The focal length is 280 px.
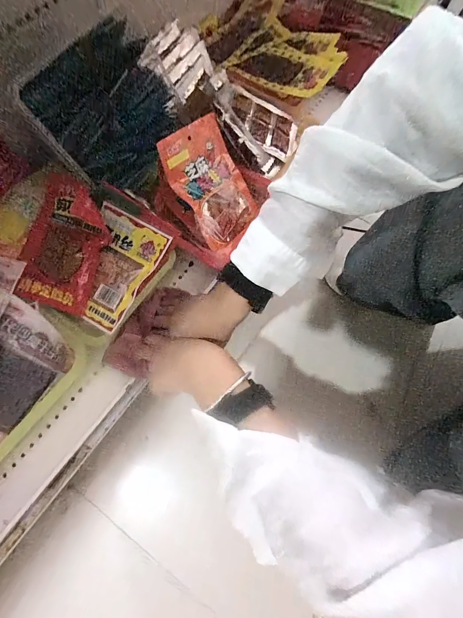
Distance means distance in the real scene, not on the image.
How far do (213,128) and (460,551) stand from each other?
0.488 metres

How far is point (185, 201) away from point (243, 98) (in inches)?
9.35

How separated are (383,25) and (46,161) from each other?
23.85 inches

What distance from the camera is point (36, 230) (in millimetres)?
377

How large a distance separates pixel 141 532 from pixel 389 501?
1.493 ft

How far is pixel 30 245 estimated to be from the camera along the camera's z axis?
37.2 cm

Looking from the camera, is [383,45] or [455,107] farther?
[383,45]

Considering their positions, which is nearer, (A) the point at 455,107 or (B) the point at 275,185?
(A) the point at 455,107

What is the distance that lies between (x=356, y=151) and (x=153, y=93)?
0.314 metres

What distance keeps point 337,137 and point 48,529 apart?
685 millimetres

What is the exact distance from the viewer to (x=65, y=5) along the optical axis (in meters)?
0.363

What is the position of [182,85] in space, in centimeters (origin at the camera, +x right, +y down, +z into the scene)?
(-8.1, -36.0, 46.4)

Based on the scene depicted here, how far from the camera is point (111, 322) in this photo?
1.188ft

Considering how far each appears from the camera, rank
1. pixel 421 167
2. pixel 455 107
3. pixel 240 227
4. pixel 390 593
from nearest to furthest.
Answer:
pixel 390 593 → pixel 455 107 → pixel 421 167 → pixel 240 227

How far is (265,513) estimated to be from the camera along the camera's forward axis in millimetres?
200

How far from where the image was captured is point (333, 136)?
0.228m

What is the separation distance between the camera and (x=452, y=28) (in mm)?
181

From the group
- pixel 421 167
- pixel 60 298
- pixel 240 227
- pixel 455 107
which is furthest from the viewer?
pixel 240 227

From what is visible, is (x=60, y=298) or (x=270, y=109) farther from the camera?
(x=270, y=109)

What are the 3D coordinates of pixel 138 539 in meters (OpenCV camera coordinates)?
(-0.158, 0.391, 0.450)

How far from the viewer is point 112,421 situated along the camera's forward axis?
395 millimetres

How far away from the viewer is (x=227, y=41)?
568 mm

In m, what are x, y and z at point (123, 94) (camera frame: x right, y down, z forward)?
(-0.140, -0.276, 0.368)
